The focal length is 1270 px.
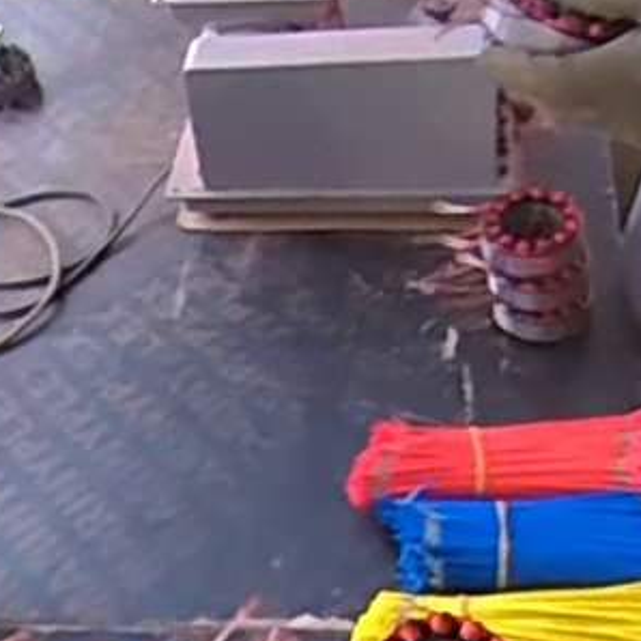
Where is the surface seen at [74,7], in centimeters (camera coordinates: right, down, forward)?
(-30.1, -38.1, 152.3)

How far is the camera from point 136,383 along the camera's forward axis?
3.684 ft

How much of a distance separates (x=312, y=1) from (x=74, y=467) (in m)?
0.470

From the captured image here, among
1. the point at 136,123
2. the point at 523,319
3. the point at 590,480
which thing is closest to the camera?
the point at 590,480

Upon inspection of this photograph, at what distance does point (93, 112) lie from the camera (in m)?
1.392

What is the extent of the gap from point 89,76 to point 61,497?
56.5 cm

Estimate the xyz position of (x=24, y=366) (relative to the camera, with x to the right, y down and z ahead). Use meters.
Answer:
(-0.266, 0.041, 1.155)

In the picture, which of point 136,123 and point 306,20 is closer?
point 306,20

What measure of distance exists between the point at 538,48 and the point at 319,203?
23.07 inches

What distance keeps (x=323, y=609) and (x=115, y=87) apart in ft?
2.282

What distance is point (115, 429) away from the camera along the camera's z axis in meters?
1.103

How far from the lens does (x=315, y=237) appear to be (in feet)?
4.017

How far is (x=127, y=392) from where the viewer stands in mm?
1120

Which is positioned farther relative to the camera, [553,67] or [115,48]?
[115,48]

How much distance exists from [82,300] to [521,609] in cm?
52.1

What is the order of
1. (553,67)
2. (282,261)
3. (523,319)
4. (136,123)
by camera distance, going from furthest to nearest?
(136,123), (282,261), (523,319), (553,67)

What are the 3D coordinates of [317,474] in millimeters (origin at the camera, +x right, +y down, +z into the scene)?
(-2, 124, 1050)

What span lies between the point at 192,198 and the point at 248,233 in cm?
6.6

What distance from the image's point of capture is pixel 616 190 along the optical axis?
117.4 centimetres

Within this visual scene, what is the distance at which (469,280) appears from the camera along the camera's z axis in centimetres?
112.8

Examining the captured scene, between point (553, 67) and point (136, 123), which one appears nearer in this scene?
point (553, 67)

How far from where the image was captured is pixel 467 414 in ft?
3.575

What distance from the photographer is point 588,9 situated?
65.3 centimetres
